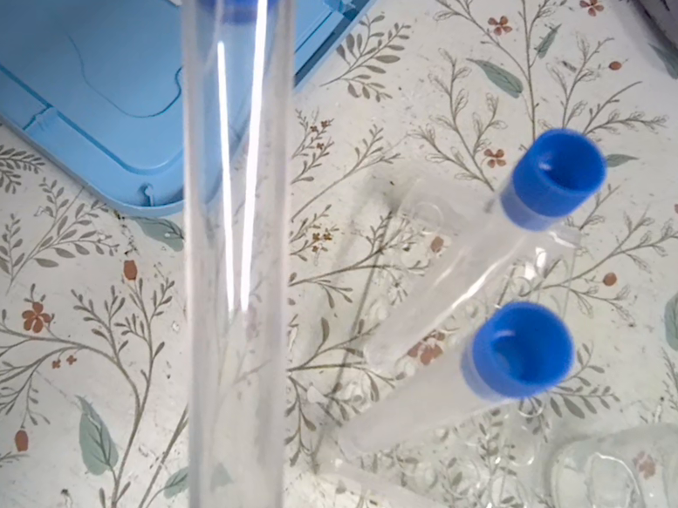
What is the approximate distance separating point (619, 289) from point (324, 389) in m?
0.158

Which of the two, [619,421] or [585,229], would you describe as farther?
[585,229]

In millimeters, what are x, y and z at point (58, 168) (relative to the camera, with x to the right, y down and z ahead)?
(-143, -41, 278)

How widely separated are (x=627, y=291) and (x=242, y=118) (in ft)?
0.955

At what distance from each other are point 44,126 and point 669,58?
36.0cm

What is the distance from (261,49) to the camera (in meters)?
0.076

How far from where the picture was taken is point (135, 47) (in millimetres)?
306

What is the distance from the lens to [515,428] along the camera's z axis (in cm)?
28.4

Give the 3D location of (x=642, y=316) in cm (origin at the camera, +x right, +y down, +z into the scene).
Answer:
(14.3, 2.8, 32.0)

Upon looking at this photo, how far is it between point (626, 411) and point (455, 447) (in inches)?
3.35

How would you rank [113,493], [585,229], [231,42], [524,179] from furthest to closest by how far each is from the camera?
[585,229]
[113,493]
[524,179]
[231,42]

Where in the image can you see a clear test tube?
(232, 269)

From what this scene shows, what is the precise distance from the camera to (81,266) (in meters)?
0.263

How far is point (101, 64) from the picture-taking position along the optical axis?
0.298 metres

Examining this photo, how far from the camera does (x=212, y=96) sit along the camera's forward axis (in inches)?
3.03

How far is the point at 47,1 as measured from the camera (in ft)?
0.998

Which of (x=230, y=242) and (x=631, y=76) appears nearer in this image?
(x=230, y=242)

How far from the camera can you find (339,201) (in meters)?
0.306
